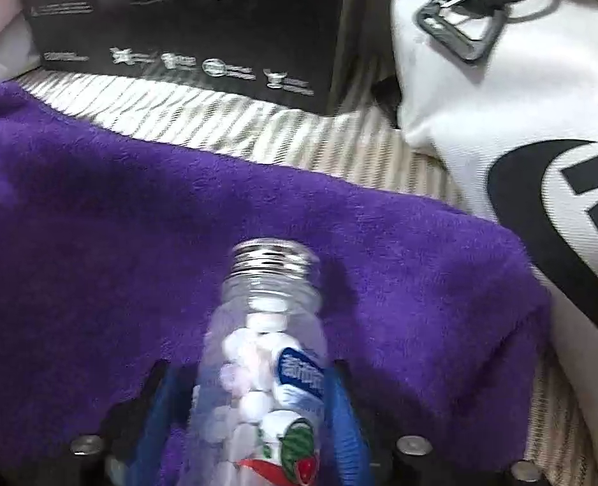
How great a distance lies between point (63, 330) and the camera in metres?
0.124

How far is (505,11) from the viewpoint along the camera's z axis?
11.1 cm

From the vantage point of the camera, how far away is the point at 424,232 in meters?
0.121

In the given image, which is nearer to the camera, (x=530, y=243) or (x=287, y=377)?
(x=287, y=377)

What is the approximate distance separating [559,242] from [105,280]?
16.1 centimetres

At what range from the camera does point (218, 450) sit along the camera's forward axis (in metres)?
0.081

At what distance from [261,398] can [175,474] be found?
46 millimetres

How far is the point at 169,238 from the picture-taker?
143mm

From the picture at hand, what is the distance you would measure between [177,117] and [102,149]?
0.237 ft

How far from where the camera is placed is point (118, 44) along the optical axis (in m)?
0.195

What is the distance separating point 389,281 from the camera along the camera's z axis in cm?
13.0

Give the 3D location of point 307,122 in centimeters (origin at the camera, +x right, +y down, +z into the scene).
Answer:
(0.6, -6.4, 20.2)

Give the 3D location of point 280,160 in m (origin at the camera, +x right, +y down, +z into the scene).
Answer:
(-0.008, -0.039, 0.185)

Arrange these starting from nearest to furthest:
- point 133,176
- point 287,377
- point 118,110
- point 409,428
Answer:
point 287,377 → point 409,428 → point 133,176 → point 118,110

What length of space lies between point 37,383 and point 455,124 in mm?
185

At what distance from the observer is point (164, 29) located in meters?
0.181

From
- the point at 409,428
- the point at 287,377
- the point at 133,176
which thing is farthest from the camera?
the point at 133,176

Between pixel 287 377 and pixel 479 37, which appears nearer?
pixel 287 377

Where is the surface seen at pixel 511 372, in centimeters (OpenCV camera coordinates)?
(6.4, 3.7, 10.0)

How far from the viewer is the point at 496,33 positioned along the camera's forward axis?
0.114 m

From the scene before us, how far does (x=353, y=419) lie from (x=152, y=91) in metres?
0.207

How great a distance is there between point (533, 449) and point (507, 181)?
0.102m

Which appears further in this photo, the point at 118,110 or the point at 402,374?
the point at 118,110
